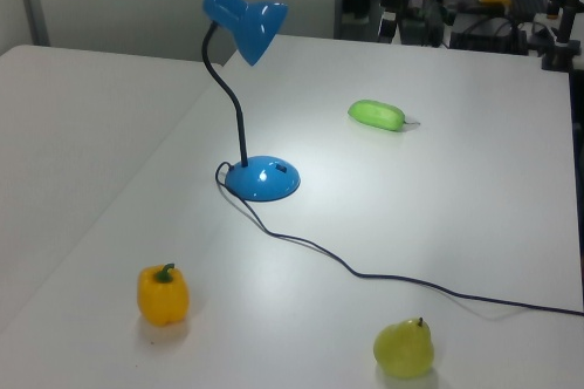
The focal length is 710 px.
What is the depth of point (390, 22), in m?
0.98
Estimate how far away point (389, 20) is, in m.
0.98
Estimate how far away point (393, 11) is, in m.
0.96
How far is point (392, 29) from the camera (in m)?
0.99
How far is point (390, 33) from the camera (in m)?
0.99
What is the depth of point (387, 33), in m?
0.99
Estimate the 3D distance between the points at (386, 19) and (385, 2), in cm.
3.1
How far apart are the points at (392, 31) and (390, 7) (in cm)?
4.5
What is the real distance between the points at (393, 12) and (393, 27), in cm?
2.5
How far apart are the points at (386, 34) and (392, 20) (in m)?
0.02
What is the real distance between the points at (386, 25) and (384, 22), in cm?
0.5
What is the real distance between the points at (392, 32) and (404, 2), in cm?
9.4
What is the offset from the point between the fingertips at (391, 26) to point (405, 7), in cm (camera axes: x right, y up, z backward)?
2.5, 3.4, -2.2
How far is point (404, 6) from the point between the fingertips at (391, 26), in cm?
4.8
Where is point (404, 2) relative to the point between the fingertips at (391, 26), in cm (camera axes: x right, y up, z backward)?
2.3, 4.0, -1.9
